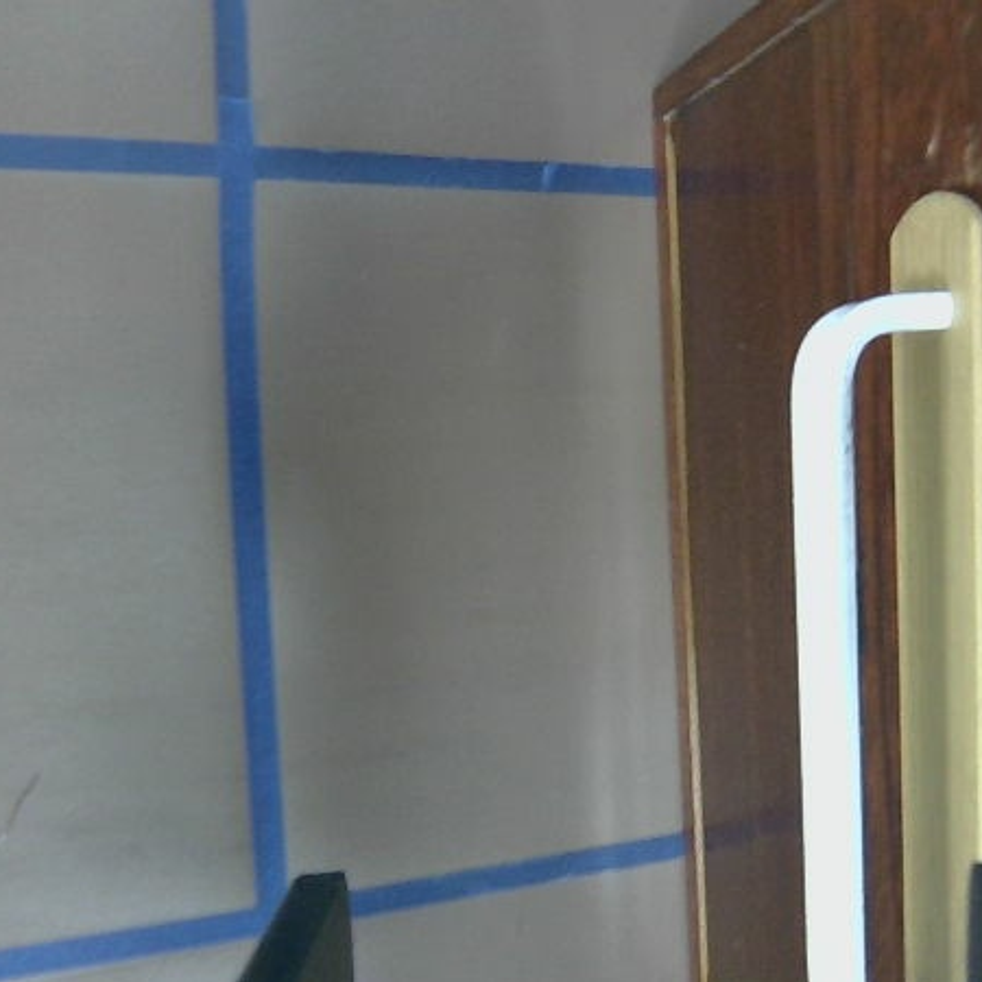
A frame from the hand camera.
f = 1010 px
Q: lateral offset of the white handle at <821, 380> from the end effector's fingertips.
1. left by 0.038 metres
2. right by 0.038 metres
2
Quick one: depth of the white handle at <821, 380>?
1. 0.207 metres
2. 0.330 metres
1
